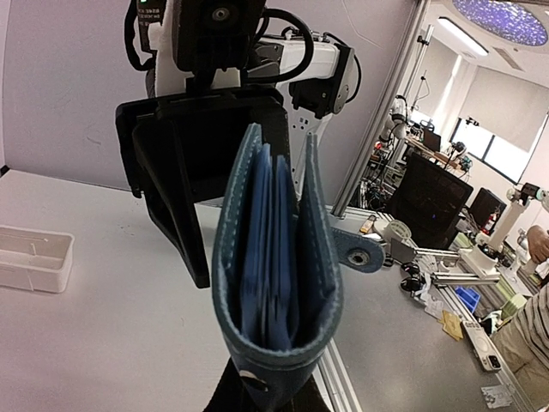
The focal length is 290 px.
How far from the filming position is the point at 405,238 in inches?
33.55

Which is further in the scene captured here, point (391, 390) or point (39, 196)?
point (39, 196)

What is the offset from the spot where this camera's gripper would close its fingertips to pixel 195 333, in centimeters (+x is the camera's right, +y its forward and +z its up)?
(-11.6, 34.2, -16.3)

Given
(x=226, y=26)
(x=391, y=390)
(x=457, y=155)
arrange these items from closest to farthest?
(x=226, y=26)
(x=391, y=390)
(x=457, y=155)

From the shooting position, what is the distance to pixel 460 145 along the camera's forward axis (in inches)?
91.81

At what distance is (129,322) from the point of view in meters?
0.409

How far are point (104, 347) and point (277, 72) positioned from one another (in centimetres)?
43.9

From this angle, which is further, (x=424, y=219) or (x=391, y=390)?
(x=424, y=219)

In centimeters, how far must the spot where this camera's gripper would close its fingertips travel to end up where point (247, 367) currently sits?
4.9

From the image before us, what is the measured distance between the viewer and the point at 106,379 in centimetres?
31.1

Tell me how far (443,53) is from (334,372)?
530.6cm

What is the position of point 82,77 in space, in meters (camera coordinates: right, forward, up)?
(-0.453, 0.582, 0.304)

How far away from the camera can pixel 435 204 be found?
172.8cm

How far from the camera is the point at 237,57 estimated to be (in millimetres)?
133

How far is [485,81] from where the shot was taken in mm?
3974

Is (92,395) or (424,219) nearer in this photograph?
(92,395)

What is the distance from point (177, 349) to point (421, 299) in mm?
584

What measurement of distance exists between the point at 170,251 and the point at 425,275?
0.669 meters

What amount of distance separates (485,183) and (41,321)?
218.65 inches

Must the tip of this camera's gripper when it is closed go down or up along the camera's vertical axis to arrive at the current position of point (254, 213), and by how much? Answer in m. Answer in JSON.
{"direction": "up", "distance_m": 0.050}

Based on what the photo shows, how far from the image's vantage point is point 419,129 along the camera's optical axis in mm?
2971

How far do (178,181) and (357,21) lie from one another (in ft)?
2.410

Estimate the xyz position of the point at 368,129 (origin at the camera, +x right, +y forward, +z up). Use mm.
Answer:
(299, 811, 210)

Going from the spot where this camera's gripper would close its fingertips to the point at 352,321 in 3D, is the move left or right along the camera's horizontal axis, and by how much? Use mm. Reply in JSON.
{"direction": "right", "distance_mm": 176}

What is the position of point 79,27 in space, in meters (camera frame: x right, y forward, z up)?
(-0.448, 0.516, 0.415)

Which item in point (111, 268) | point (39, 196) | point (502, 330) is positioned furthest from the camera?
point (502, 330)

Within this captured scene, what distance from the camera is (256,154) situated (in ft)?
0.298
